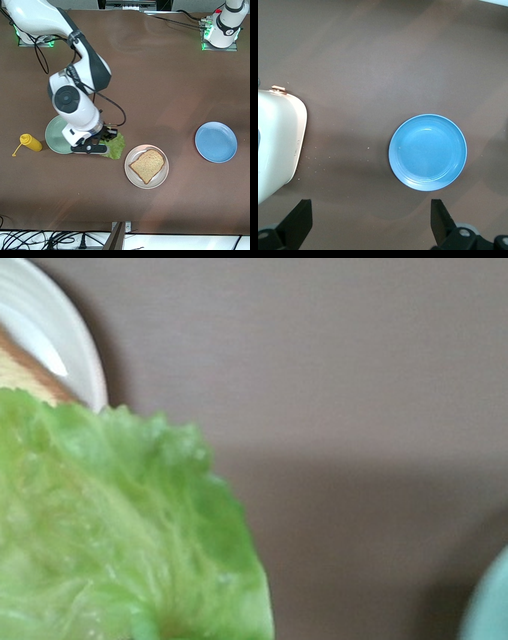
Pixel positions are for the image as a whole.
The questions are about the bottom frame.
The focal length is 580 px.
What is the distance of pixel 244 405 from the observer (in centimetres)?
32.8

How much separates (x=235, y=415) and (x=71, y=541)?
184 mm

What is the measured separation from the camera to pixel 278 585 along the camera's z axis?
0.33m

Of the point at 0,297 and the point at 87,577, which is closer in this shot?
the point at 87,577

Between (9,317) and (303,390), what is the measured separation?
17.7cm

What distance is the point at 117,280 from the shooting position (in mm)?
330

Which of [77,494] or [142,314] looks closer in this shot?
[77,494]

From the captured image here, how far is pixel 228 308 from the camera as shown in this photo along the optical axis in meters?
0.33

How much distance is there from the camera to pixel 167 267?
327 mm

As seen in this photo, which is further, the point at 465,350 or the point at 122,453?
the point at 465,350

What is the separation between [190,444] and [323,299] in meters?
0.20

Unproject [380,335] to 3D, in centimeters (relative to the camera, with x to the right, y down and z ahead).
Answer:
(6.6, -6.0, 31.9)

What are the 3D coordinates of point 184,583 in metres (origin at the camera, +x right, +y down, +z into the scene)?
(-0.018, 0.035, 0.149)

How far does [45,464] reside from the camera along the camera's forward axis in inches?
6.11

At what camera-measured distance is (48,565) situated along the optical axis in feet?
0.51

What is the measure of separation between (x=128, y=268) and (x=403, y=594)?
0.24m

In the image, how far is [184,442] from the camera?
152mm
